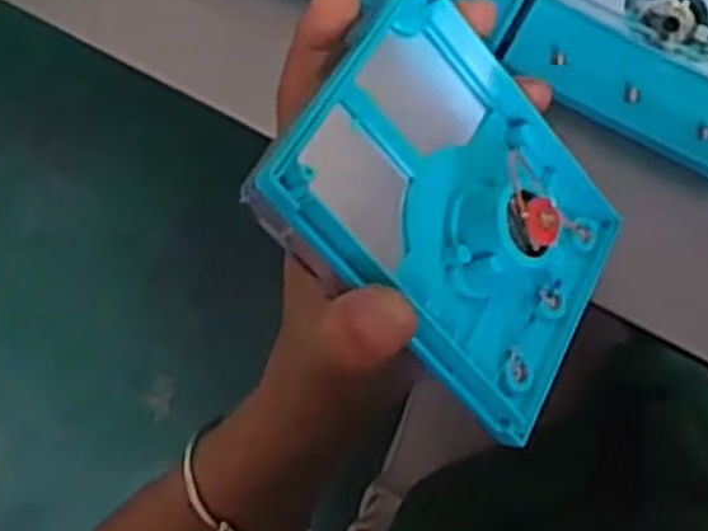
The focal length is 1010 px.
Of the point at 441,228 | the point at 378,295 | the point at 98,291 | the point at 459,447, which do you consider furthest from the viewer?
the point at 98,291

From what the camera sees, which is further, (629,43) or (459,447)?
(459,447)

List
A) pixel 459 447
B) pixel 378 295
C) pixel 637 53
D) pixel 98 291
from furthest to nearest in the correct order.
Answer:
pixel 98 291 > pixel 459 447 > pixel 637 53 > pixel 378 295

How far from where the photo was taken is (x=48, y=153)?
121.0 cm

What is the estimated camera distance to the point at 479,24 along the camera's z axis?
327 mm

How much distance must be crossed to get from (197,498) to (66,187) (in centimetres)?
88.5

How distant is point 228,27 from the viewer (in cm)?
42.2

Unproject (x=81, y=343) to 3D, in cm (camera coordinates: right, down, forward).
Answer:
(-33.6, 9.7, 123.6)

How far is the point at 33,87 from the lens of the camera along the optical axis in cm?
120.8

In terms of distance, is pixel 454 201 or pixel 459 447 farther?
pixel 459 447

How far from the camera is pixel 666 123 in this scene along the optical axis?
38.3 centimetres

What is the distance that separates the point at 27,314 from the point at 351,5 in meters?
1.011

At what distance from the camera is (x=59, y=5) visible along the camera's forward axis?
1.464 feet

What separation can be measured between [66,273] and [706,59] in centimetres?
97.2

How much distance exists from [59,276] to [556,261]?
0.984 metres

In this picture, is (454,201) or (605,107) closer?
(454,201)

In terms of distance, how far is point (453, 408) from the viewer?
0.646 meters

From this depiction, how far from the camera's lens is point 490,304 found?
0.312 metres

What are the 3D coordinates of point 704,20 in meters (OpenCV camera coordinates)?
(0.130, -0.091, 0.381)

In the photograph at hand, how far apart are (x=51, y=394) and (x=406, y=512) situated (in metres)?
0.756

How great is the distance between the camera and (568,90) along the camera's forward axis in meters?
0.389

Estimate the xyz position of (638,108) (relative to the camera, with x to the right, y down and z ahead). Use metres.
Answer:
(0.107, -0.059, 0.385)

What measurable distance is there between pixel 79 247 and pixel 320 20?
0.977 metres
